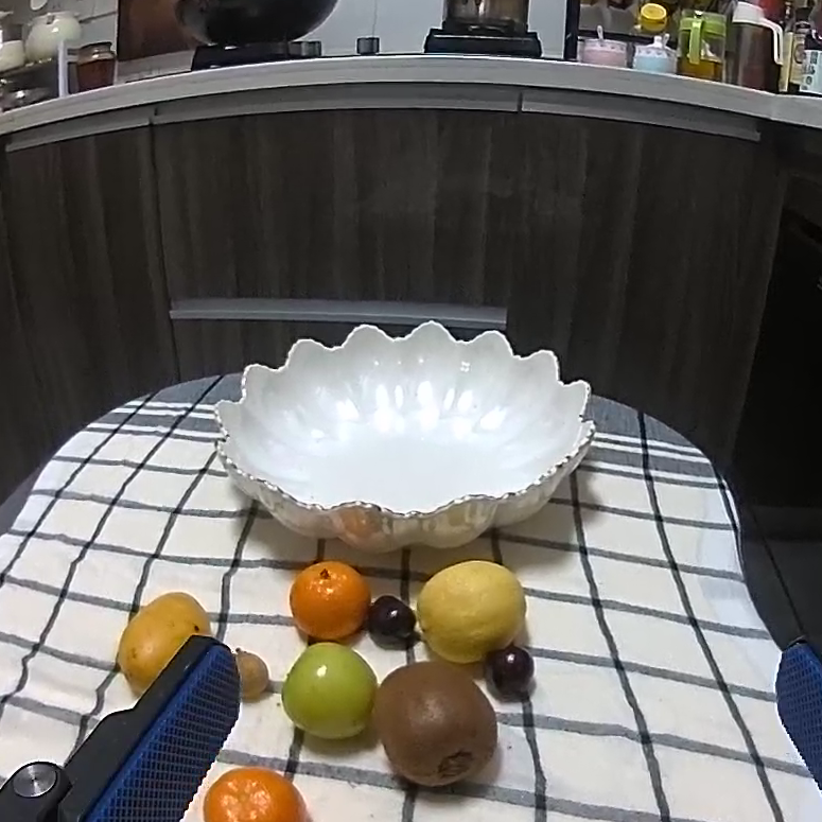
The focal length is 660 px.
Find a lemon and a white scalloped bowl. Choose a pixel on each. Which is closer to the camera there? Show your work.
Lemon: at (471, 607), depth ≈ 33.6 cm
White scalloped bowl: at (423, 439), depth ≈ 56.2 cm
Comparison: 33.6 < 56.2
Answer: lemon
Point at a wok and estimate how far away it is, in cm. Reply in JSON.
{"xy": [252, 13], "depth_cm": 92.0}
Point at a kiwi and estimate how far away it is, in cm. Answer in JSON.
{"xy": [435, 721], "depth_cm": 26.9}
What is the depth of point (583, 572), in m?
0.433
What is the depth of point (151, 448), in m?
0.528
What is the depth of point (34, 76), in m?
1.088
